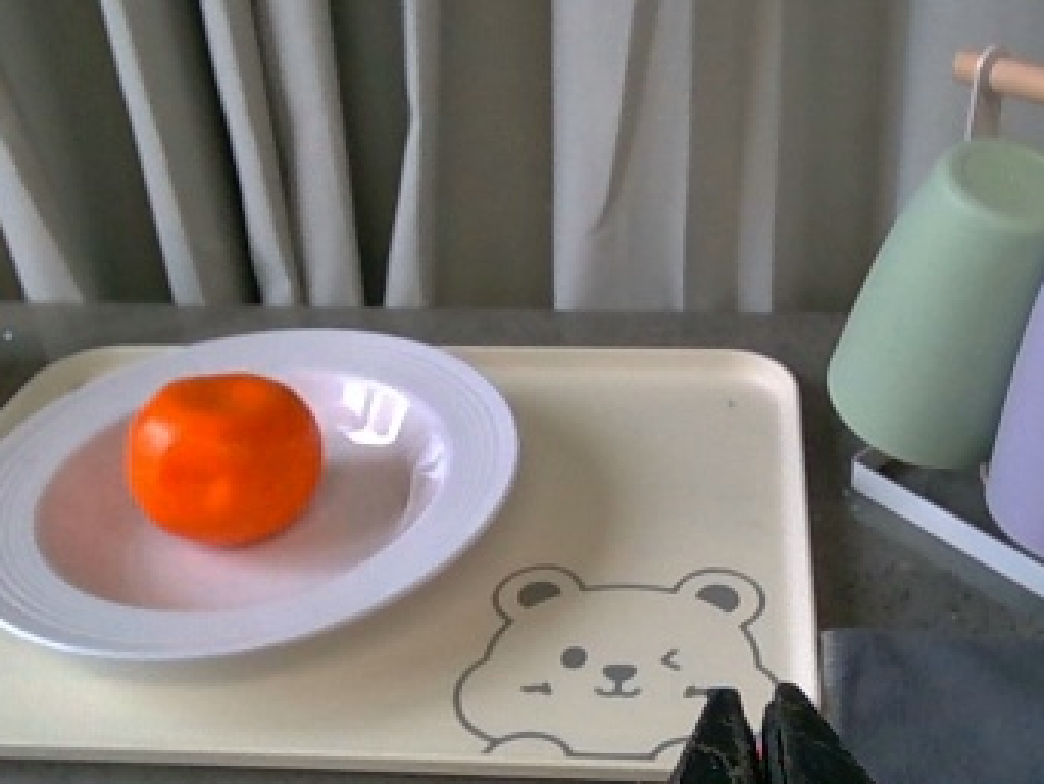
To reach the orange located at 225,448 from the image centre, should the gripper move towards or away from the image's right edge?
away from

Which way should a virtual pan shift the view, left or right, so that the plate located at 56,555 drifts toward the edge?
right

